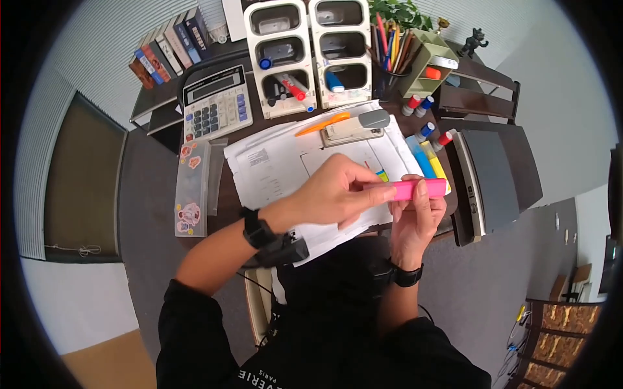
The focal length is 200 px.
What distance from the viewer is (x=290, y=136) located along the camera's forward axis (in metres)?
0.355

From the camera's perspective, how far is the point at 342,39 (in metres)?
0.344

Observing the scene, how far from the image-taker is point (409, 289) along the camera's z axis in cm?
29.6

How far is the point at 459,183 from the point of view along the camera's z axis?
0.520m

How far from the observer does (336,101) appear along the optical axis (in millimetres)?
363

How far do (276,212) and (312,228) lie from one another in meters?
0.102

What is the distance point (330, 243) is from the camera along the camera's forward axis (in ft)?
1.074

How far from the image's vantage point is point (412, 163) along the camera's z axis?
36.6 cm

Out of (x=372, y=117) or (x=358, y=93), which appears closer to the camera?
(x=372, y=117)

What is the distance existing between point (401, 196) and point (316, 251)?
6.55 inches

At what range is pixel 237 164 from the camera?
1.124 feet

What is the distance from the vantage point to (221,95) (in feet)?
1.172

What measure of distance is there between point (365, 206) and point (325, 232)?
0.404 feet

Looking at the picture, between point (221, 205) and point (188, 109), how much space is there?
246mm

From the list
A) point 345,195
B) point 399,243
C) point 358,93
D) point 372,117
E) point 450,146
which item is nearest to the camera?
point 345,195

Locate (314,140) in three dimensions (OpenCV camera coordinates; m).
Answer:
(-0.010, -0.100, 0.360)

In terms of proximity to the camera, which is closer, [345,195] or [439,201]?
[345,195]

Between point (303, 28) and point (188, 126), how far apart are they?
0.301 metres

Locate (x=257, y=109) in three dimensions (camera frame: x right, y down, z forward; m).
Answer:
(-0.128, -0.176, 0.375)

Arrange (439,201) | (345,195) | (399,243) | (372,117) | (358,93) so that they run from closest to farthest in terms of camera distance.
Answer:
(345,195), (439,201), (399,243), (372,117), (358,93)

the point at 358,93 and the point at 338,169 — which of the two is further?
the point at 358,93

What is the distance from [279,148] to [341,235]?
187 mm

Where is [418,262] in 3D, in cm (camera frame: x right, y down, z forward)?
(15.4, 10.6, 27.2)
